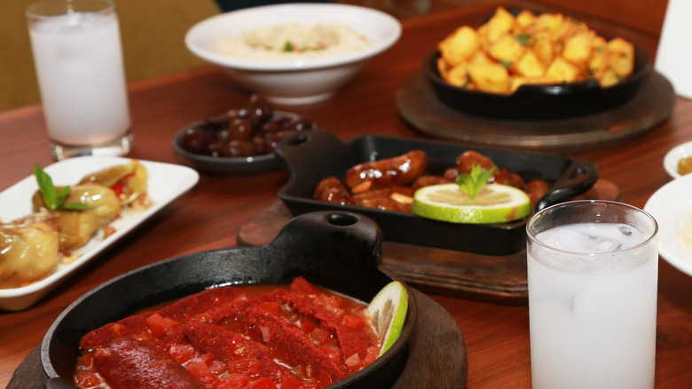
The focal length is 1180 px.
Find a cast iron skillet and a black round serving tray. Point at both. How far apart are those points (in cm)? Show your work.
Cast iron skillet: pixel (440, 156), depth ≈ 70.1 cm
Black round serving tray: pixel (540, 94), depth ≈ 76.3 cm
Difference across the image ≈ 8.1 cm
Depth difference = 76.3 - 70.1 = 6.2 cm
Total distance = sqrt(difference across the image^2 + depth difference^2) = sqrt(8.1^2 + 6.2^2) = 10.2 cm
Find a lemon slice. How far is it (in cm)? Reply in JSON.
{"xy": [471, 208], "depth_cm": 60.1}
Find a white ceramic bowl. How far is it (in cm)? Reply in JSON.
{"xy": [294, 71], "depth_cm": 83.4}
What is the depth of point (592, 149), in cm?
76.4
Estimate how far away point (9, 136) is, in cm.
83.2
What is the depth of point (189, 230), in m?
0.684
